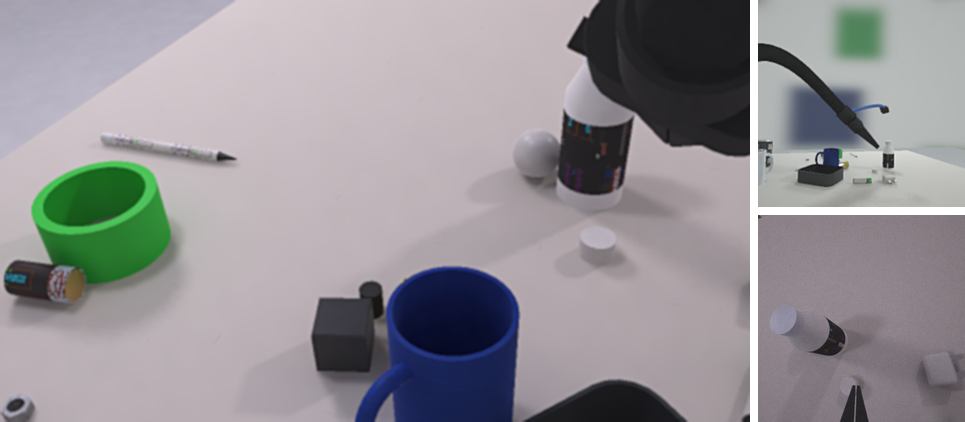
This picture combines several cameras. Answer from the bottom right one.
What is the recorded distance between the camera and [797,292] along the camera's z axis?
324mm

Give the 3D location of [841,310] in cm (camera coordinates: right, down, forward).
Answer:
(-3.7, -1.5, 28.8)

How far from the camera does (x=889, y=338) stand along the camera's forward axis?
25.2cm

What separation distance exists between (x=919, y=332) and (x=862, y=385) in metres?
0.12

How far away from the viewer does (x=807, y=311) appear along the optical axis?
0.18 meters

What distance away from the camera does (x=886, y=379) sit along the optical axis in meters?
0.23

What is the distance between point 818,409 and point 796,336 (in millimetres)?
148

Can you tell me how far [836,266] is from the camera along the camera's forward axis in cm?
32.2

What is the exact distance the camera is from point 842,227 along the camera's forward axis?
13.89 inches

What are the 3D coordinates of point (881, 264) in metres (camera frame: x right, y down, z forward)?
(0.039, -0.102, 0.298)

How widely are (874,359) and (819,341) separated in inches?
4.09

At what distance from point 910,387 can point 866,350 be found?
0.275ft

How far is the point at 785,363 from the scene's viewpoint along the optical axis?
28.1 cm

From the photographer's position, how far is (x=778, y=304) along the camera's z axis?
0.33m

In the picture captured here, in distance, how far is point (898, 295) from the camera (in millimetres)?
272

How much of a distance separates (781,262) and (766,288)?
0.230 feet

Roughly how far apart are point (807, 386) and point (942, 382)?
0.21 meters

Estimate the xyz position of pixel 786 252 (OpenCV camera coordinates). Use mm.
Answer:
(-177, -157, 369)
